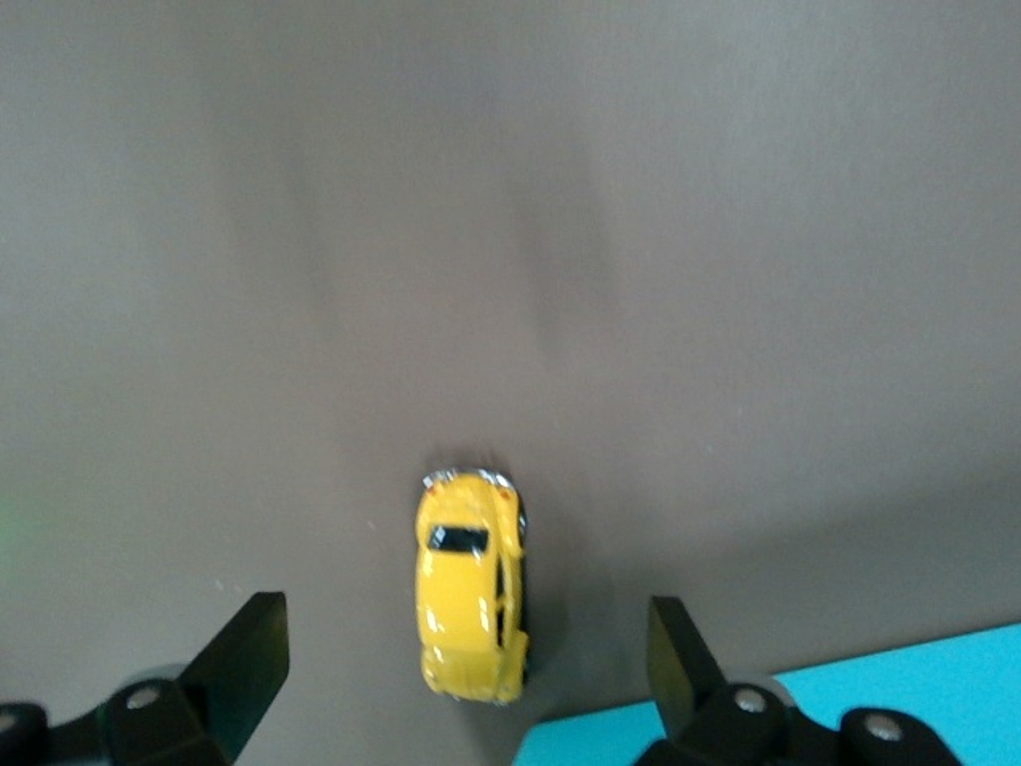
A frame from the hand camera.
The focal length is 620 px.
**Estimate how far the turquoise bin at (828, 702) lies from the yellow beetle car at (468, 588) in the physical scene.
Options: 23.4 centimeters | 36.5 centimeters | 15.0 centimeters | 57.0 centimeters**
15.0 centimeters

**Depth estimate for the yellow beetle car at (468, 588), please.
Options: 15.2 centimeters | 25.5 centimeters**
25.5 centimeters

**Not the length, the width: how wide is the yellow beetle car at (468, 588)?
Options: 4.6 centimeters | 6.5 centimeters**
4.6 centimeters

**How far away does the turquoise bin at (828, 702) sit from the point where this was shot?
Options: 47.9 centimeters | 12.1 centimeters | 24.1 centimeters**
24.1 centimeters

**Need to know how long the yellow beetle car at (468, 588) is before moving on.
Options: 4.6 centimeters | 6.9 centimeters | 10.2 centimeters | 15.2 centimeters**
10.2 centimeters

